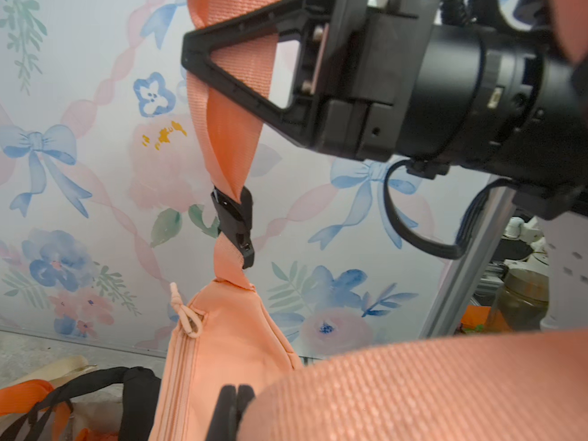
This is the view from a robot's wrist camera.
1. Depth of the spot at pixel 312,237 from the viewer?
536 millimeters
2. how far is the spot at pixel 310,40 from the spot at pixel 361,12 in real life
23 millimeters
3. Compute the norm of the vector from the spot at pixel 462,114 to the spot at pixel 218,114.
115 millimeters
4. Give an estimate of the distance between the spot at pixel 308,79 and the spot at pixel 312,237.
399 millimeters
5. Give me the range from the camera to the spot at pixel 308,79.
149 millimeters
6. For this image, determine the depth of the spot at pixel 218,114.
164 millimeters
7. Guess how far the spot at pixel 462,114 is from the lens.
143 millimeters
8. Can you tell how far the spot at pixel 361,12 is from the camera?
132 millimeters
